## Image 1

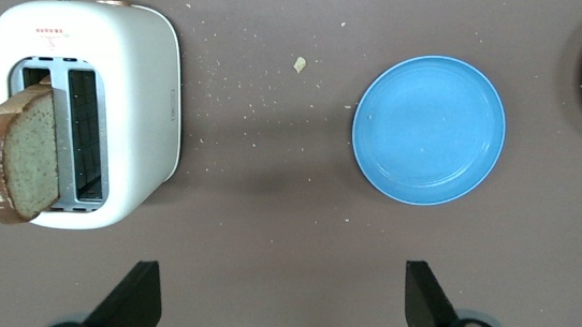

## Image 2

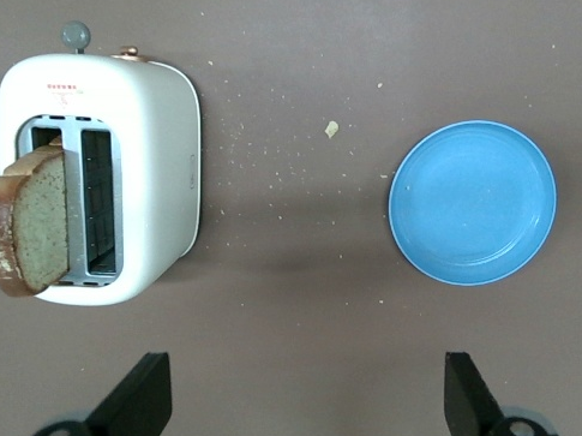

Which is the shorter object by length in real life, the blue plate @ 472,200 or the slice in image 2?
slice
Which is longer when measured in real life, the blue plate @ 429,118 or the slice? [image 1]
blue plate
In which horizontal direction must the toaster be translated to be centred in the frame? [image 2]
right
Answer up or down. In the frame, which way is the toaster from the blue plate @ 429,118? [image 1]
up
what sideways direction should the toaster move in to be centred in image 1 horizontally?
right
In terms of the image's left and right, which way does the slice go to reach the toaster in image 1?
right
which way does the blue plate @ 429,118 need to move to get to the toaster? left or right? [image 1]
left
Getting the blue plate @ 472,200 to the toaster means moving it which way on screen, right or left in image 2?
left
